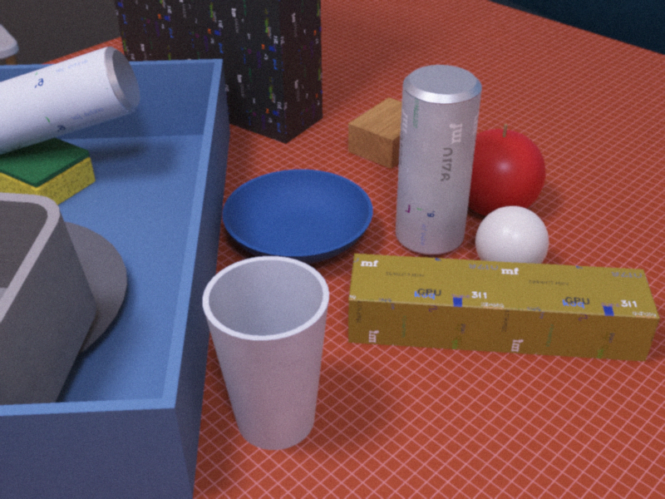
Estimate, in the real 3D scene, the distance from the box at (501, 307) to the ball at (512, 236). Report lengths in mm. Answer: Approx. 69 millimetres.
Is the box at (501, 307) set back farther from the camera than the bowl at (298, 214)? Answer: No.
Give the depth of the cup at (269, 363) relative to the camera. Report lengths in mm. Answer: Approx. 400 millimetres.
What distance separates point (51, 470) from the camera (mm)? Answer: Approx. 408 millimetres.
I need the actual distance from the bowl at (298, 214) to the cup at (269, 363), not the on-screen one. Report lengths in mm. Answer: Approx. 247 millimetres.
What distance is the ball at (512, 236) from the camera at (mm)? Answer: Approx. 541 millimetres.
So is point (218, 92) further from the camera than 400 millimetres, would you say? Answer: Yes.
